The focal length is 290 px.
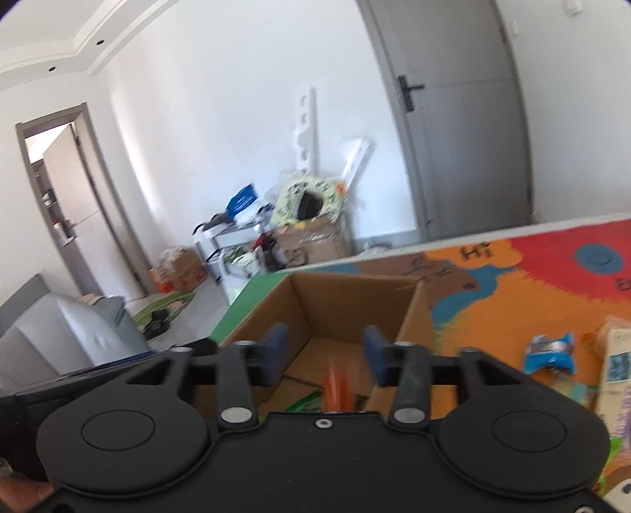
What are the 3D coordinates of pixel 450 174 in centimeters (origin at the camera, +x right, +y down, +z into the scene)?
(80.2, -54.8, 170.4)

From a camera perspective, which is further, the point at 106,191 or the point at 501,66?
the point at 106,191

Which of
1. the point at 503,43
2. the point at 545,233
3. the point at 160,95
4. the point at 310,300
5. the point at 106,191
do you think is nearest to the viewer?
the point at 310,300

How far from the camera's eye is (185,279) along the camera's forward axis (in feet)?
7.67

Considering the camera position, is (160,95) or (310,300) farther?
(160,95)

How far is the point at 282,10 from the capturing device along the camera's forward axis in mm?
1350

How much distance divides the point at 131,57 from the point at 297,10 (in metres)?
1.46

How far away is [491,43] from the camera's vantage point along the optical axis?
3.939ft

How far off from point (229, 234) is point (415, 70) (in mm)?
1673

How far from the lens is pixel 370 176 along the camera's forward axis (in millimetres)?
1826

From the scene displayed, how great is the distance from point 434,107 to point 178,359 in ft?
6.12

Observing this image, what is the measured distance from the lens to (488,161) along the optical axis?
1597 millimetres

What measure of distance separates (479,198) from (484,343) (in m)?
1.75

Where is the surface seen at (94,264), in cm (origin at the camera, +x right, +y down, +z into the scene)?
(-251.8, 4.3, 250.3)

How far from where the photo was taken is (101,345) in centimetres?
62.4

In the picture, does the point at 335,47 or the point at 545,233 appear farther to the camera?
the point at 335,47

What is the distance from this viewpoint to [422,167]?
1.73 meters

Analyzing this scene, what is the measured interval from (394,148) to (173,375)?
72.73 inches

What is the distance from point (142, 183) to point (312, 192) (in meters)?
1.70

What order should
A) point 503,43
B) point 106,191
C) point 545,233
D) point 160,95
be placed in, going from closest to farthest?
1. point 545,233
2. point 503,43
3. point 160,95
4. point 106,191

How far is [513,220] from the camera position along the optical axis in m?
1.74

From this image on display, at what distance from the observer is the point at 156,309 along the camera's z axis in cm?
223.4

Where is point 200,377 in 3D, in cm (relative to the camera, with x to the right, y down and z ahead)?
(-3.9, 3.7, 8.2)
